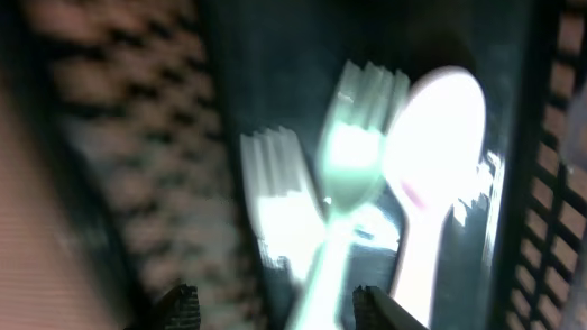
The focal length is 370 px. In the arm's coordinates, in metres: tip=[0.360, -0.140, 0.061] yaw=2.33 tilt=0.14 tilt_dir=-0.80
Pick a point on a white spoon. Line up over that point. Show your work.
White spoon: pixel (434, 137)
Where the gripper would land: (292, 185)
Gap right in the picture ≈ 0.052 m
Gap up in the picture ≈ 0.026 m
Picture right, in the arm's axes = (cos(yaw), sin(yaw)) = (cos(2.33), sin(2.33)) = (-0.688, 0.725)
Picture up, in the arm's axes = (-sin(yaw), cos(yaw)) = (-0.725, -0.688)
Move = gap right × picture right + gap up × picture up = 0.052 × (-0.688, 0.725) + 0.026 × (-0.725, -0.688) = (-0.055, 0.020) m
Target = tip + move = (0.360, -0.140) + (-0.055, 0.020) = (0.305, -0.120) m
Distance to move = √((-0.055)² + 0.020²) = 0.059 m
Lined up before the move (within 0.02 m)? 0.059 ≥ 0.02, so no
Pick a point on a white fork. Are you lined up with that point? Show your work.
White fork: pixel (283, 208)
Where the gripper would land: (292, 185)
Gap right in the picture ≈ -0.004 m
Gap up in the picture ≈ -0.013 m
Picture right, in the arm's axes = (cos(yaw), sin(yaw)) = (cos(2.33), sin(2.33)) = (-0.688, 0.725)
Picture up, in the arm's axes = (-sin(yaw), cos(yaw)) = (-0.725, -0.688)
Move = gap right × picture right + gap up × picture up = -0.004 × (-0.688, 0.725) + (-0.013) × (-0.725, -0.688) = (0.012, 0.006) m
Target = tip + move = (0.360, -0.140) + (0.012, 0.006) = (0.372, -0.134) m
Distance to move = √(0.012² + 0.006²) = 0.013 m
Lined up (within 0.02 m)? 0.013 < 0.02, so yes
